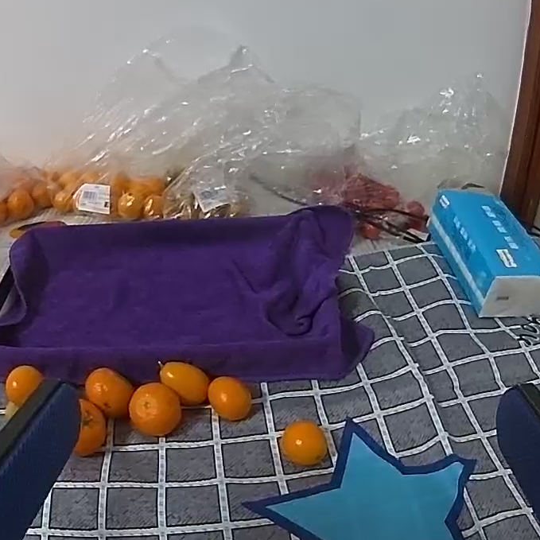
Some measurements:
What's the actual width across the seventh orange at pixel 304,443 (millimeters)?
35 millimeters
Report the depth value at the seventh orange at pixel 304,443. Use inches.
12.8 inches
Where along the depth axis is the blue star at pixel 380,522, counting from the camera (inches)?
11.3 inches
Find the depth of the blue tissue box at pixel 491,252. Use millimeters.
455 millimeters
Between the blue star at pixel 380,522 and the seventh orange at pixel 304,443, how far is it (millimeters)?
79 millimeters
